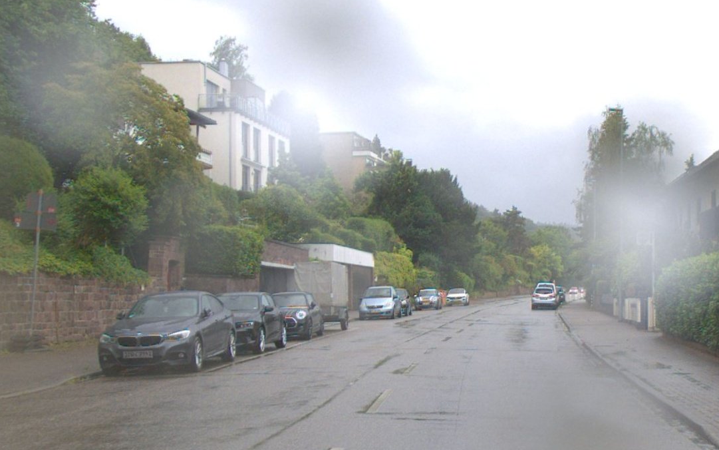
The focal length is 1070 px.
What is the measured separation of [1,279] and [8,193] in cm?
585

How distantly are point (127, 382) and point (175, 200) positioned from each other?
20.0 meters

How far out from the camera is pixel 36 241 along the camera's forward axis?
27843 mm

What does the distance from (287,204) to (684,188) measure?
2195 centimetres

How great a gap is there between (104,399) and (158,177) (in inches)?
833

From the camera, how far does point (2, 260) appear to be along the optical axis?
26153 mm

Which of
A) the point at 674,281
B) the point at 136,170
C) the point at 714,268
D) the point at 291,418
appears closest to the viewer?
the point at 291,418

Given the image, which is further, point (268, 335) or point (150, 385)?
point (268, 335)

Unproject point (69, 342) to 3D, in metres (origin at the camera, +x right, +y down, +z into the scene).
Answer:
(-7.29, 2.85, 28.00)

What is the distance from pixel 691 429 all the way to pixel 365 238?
62463 mm

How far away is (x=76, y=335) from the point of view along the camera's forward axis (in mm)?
28588

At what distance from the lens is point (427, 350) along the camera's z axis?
24.5 metres

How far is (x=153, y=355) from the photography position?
65.9 ft

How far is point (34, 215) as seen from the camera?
25417 millimetres

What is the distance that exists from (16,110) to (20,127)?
3.32ft

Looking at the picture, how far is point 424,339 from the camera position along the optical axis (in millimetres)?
28917

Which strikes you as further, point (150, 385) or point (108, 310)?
point (108, 310)

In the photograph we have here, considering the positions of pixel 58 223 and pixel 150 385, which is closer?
pixel 150 385

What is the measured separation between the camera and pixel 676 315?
1085 inches

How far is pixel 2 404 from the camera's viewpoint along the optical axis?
655 inches

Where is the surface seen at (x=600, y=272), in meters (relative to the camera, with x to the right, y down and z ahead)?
(15.48, 2.91, 67.93)

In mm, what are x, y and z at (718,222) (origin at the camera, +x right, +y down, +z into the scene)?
(15194, -129, 44370)

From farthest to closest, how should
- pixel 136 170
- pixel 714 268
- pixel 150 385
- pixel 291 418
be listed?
pixel 136 170
pixel 714 268
pixel 150 385
pixel 291 418
